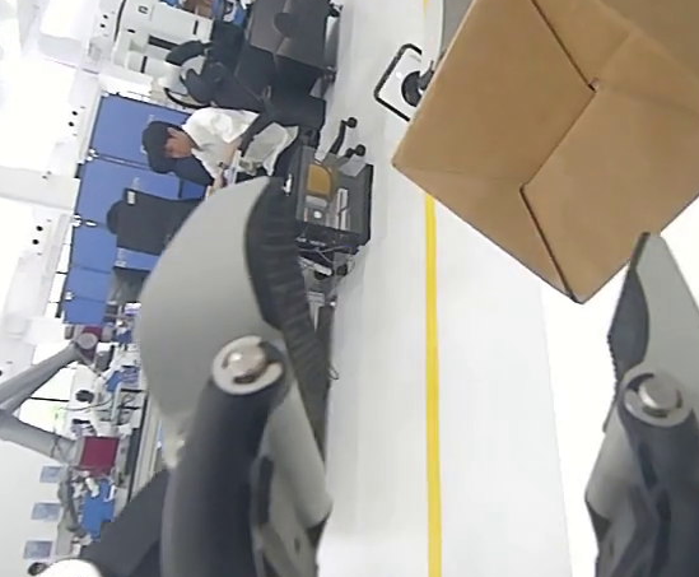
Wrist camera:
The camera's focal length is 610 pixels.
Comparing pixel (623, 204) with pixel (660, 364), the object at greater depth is pixel (623, 204).
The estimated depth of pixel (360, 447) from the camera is 2.87 metres.
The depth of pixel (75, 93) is 6.45 metres.
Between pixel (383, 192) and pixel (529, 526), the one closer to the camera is pixel (529, 526).
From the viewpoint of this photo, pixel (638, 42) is 0.14 metres away.
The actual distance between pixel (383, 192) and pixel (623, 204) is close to 3.02 metres.
